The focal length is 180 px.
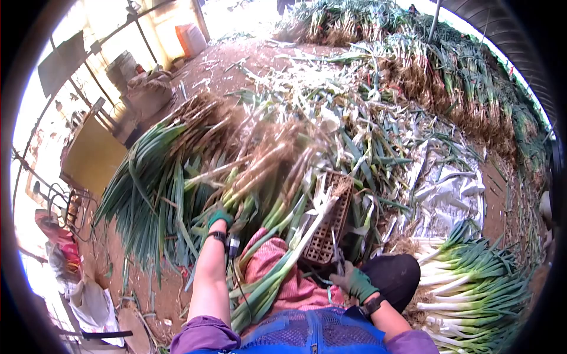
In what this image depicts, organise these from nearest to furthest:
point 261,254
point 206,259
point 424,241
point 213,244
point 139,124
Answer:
point 206,259
point 213,244
point 261,254
point 424,241
point 139,124

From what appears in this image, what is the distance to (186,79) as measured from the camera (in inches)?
65.97

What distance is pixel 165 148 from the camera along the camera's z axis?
69.3cm

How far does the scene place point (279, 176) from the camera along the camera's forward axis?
30.48 inches

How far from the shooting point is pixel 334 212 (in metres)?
0.693

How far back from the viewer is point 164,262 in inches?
27.12

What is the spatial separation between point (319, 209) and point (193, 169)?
22.61 inches

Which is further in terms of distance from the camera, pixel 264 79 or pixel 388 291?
pixel 264 79

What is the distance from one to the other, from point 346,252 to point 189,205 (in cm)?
77.3

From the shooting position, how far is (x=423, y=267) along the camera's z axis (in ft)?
2.047

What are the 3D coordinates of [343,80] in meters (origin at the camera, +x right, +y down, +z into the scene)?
(0.469, -0.844, 1.284)

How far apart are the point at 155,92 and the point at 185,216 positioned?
1.441 metres

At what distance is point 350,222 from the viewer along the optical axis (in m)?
0.867

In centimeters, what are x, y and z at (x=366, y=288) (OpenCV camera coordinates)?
(22.0, 29.4, 40.3)

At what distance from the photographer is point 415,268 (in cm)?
39.2

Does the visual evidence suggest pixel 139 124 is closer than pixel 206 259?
No

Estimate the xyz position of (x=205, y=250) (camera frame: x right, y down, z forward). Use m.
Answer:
(-0.207, 0.174, 0.404)

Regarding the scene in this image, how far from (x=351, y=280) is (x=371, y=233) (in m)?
0.485

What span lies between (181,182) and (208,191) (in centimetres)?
12.9

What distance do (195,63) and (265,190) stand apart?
89.85 inches

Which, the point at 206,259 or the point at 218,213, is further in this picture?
the point at 218,213

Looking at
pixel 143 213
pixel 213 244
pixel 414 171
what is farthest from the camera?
pixel 414 171

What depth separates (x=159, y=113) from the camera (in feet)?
4.735
